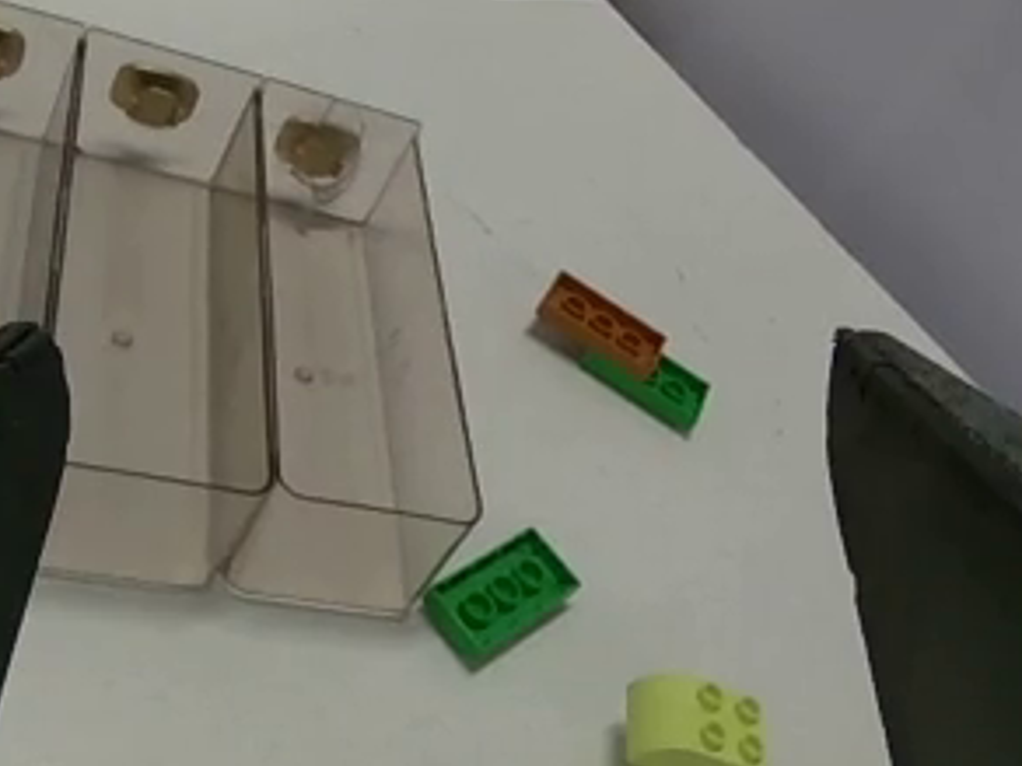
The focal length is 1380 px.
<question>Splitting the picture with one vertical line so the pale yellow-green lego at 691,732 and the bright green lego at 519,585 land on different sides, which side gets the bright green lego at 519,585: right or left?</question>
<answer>left</answer>
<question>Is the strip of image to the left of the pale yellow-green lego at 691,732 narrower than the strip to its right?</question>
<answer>no</answer>
